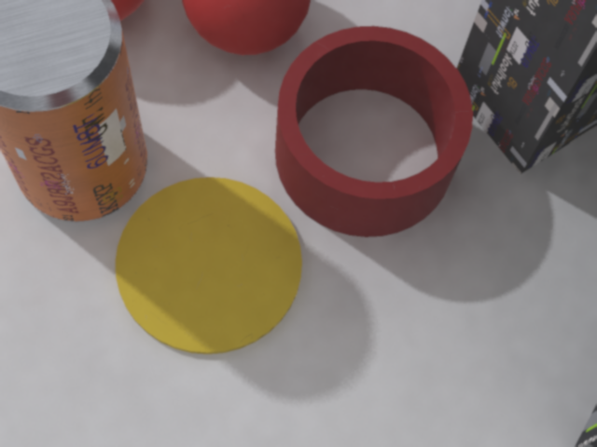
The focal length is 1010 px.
**which one closer to camera, the coaster at 208,265 or the can at 69,107?**
can

**Has pixel 274,35 got more than 0.84 m of space between it and the camera?**
no

**The coaster at 208,265 to the can at 69,107, how far? I need it in metres. Digits only.**
0.125

**How far does pixel 178,207 lie from the point of view of this shot? I need it in metres. Digits only.**
0.500

**In three-dimensional space, how far apart are pixel 129,40 and pixel 235,196? I need it in metres. Digits only.**
0.109

**what is distance of pixel 55,216 to the camera
I need it in metres. Digits only.**
0.492

**Range to pixel 254,312? I need it in metres. Digits only.**
0.482

